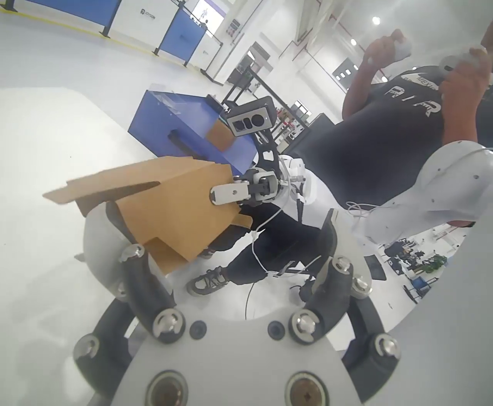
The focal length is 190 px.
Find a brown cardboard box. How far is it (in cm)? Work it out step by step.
Pixel: (220, 135)
Endpoints: (211, 128), (231, 145)
Size in pixels = √((231 − 211)² + (145 − 128)²) = 26 px
Physical size ≈ 8.9 cm
Distance from the camera = focal length × physical size / size in pixels = 190 × 8.9 / 26 = 65.0 cm
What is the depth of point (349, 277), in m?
0.08
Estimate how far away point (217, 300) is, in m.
1.19
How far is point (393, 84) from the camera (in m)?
0.61
